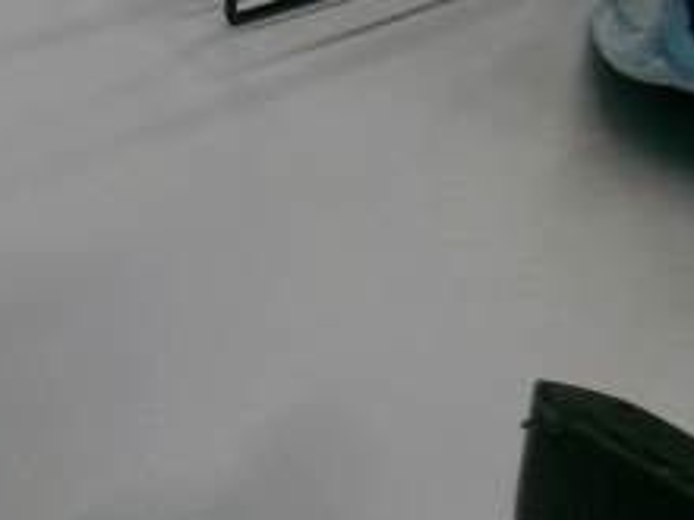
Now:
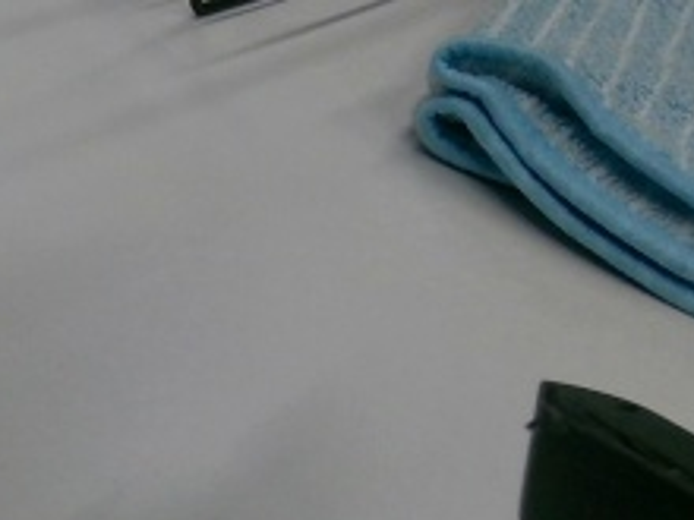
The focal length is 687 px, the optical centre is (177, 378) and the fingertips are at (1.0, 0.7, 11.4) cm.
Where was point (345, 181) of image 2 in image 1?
[381, 184]
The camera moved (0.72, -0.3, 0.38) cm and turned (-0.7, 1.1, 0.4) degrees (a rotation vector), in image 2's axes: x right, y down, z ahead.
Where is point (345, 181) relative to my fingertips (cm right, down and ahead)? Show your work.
Same point in image 1: (381, 184)
Lens distortion: small
With the camera's turn undone = (381, 184) rotated by (0.7, -1.1, -0.4) degrees = (366, 175)
Disparity in x = 366 - 345 = 21 px
Pixels from centre = 366 - 177 = 189 px
Depth = (focal length * move right - pixels from centre * move ahead) / disparity = (687 * 0.72 - 189 * 0.38) / 21 = (494.64 - 71.82) / 21 = 422.82 / 21 = 20.1 cm
Right of the camera = (x - centre x) * depth / focal length = (345 - 177) * 20.1 / 687 = 4.9 cm
Down from the camera = (y - centre y) * depth / focal length = (181 - 378) * 20.1 / 687 = -5.8 cm
Offset = (right, down, depth) - fingertips = (4.9, -5.8, 20.1) - (1.0, 0.7, 11.4) = (3.9, -6.5, 8.7) cm
Between the fingers? no
